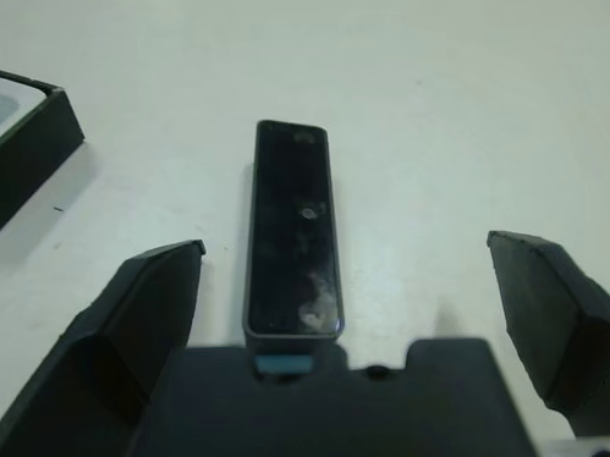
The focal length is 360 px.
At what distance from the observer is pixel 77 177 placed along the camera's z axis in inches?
5.45

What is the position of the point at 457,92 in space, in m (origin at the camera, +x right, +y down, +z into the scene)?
(0.093, -0.083, 0.219)

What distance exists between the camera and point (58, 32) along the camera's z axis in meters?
0.193

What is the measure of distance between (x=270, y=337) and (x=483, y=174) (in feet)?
0.458

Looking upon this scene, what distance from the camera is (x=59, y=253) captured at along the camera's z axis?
0.390 ft

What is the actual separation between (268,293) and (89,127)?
0.108 m

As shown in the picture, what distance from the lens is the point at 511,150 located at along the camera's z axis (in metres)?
0.192

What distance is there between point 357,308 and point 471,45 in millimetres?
234

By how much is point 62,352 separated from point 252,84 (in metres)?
0.156

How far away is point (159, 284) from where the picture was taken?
92mm

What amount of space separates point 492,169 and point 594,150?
0.085m

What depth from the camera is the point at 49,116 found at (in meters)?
0.130

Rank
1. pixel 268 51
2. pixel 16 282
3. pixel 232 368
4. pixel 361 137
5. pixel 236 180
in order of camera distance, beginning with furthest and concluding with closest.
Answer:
pixel 268 51 → pixel 361 137 → pixel 236 180 → pixel 16 282 → pixel 232 368

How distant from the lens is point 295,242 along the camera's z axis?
0.376 feet

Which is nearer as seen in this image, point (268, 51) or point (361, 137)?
point (361, 137)

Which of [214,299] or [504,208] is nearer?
[214,299]

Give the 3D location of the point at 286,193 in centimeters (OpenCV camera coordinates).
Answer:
(-0.6, -1.2, 12.7)

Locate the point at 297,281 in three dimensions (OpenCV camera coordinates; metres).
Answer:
(-0.002, 0.016, 0.106)

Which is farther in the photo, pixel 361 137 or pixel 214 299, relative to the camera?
pixel 361 137

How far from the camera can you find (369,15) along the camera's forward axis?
260 millimetres

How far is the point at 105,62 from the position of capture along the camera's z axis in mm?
183

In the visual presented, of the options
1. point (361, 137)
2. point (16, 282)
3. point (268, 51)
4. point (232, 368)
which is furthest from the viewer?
point (268, 51)

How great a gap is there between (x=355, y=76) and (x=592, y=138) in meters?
0.153
